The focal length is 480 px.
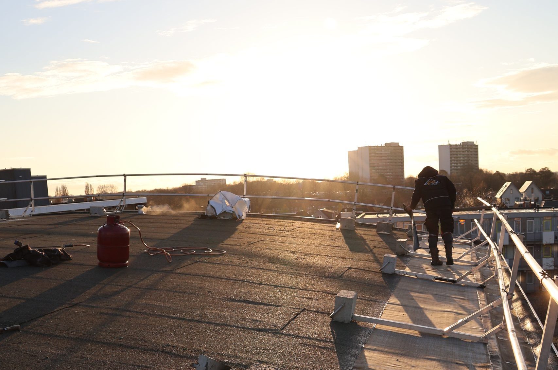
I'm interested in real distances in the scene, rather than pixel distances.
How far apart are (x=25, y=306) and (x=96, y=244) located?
432 cm

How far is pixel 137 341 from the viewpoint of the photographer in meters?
4.71

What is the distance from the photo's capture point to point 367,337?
16.2 ft

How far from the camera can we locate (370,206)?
42.4 ft

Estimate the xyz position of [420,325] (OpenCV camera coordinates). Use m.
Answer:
(1.51, 1.50, 5.16)

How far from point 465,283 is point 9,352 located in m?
5.96

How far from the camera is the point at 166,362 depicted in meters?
4.24

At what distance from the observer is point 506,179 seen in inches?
1960

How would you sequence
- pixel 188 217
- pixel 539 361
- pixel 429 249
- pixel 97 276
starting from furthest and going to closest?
pixel 188 217 > pixel 429 249 > pixel 97 276 > pixel 539 361

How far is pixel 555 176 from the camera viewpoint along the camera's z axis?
30266 mm

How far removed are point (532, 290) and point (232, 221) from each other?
1865 inches

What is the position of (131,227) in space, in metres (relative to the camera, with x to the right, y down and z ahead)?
(-3.82, 1.11, 12.55)

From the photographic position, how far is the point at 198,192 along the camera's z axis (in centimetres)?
1802

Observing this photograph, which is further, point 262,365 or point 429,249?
point 429,249

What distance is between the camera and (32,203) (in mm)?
16438

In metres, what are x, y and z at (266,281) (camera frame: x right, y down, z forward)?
(-0.18, 1.41, 7.09)

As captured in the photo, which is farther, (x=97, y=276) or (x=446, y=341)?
(x=97, y=276)

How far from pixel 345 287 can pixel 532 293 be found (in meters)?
50.9

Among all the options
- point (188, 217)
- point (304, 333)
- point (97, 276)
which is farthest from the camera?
point (188, 217)

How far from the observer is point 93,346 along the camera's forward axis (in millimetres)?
4590

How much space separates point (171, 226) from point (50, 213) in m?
10.8

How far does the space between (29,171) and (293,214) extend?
90.3 ft
